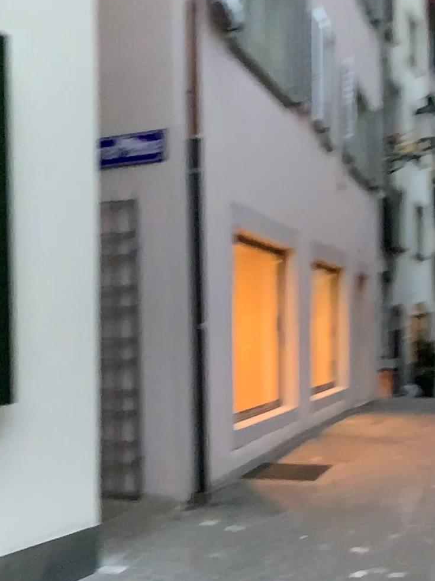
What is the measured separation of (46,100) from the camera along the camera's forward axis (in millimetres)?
4582

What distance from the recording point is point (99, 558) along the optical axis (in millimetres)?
4857

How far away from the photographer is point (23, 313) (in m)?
4.37

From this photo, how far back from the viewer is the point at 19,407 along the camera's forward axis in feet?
14.2
